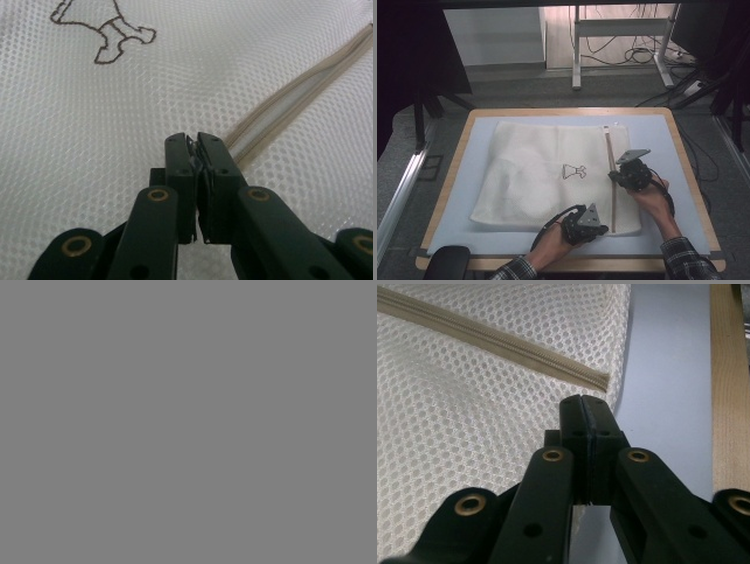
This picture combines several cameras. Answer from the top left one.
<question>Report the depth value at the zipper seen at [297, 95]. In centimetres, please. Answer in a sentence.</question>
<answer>The z-distance from the camera to the zipper seen at [297, 95] is 15.9 cm.</answer>
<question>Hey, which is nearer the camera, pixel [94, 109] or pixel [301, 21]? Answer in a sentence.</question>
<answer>Between pixel [94, 109] and pixel [301, 21], the lens is nearest to pixel [94, 109].</answer>
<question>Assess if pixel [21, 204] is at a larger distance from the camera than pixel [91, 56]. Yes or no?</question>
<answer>no</answer>
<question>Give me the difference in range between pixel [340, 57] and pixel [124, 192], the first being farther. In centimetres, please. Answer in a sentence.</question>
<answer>The distance from the camera to pixel [340, 57] exceeds that to pixel [124, 192] by 7.5 cm.</answer>
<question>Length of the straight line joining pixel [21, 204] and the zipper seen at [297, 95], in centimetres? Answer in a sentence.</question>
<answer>The 3D distance between pixel [21, 204] and the zipper seen at [297, 95] comes to 16.4 cm.</answer>
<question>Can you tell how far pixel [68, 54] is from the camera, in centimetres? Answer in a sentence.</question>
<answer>Measured from the camera, pixel [68, 54] is 15.4 cm away.</answer>
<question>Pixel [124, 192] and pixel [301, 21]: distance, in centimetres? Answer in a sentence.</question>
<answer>The straight-line distance between pixel [124, 192] and pixel [301, 21] is 18.1 cm.</answer>
